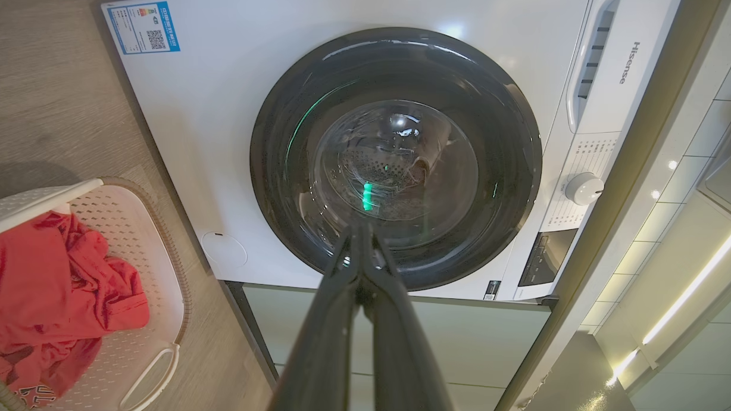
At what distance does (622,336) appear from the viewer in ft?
4.059

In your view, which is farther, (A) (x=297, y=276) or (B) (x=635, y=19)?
(A) (x=297, y=276)

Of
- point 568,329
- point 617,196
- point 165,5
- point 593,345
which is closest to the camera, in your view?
point 165,5

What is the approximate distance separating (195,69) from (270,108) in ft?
0.465

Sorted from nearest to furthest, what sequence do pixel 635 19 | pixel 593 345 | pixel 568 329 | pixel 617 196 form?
pixel 635 19, pixel 617 196, pixel 568 329, pixel 593 345

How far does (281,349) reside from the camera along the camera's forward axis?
0.944 m

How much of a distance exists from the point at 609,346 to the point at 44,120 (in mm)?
1975

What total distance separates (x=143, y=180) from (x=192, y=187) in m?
0.084

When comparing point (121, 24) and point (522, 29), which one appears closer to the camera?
point (522, 29)

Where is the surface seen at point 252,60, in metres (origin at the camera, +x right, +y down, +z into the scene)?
(-0.167, -0.214, 0.422)

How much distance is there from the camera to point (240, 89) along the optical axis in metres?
0.449

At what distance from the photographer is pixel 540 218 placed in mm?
507

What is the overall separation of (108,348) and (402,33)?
61.7 cm

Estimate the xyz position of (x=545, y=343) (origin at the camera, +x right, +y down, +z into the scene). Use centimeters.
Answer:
(45.1, 34.7, 72.4)

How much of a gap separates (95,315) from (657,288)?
1678 mm

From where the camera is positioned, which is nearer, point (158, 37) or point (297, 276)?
point (158, 37)

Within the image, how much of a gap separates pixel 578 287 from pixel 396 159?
1.541ft

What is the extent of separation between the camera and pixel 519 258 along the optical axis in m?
0.569

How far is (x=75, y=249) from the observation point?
379mm

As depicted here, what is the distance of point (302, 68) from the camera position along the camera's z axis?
1.292ft

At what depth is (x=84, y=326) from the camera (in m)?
0.392

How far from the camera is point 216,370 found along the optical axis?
82.8cm

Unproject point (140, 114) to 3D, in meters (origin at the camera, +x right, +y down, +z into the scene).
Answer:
(-0.416, -0.169, 0.527)
